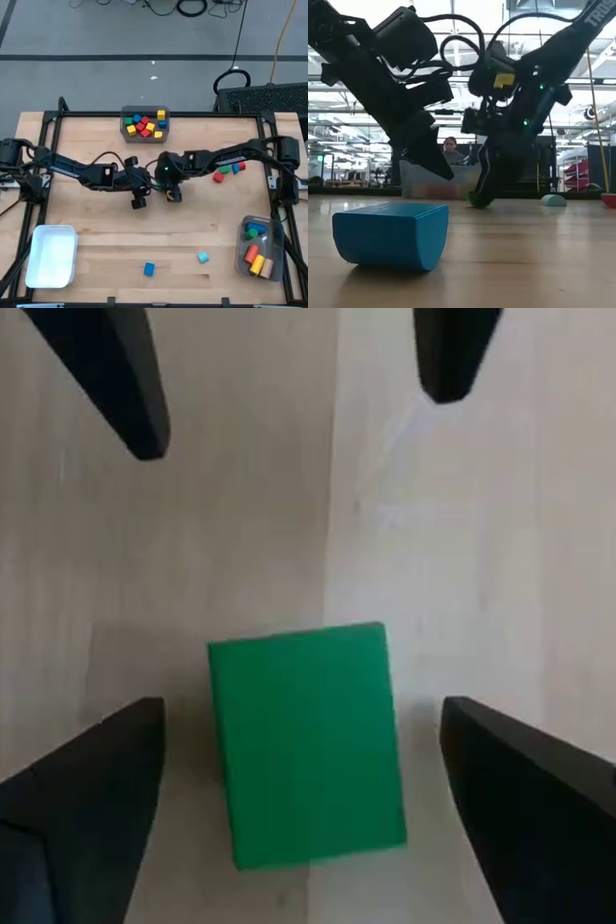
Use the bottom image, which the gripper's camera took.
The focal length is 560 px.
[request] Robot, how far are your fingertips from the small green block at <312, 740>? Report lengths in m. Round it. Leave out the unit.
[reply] 0.02
